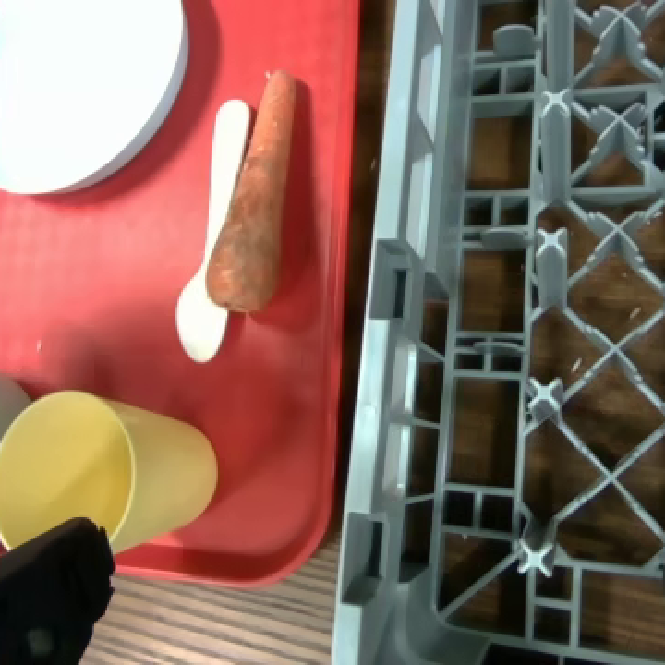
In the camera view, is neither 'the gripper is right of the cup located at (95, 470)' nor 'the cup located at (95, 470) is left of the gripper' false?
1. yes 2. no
1
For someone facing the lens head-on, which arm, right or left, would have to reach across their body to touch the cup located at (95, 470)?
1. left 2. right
1
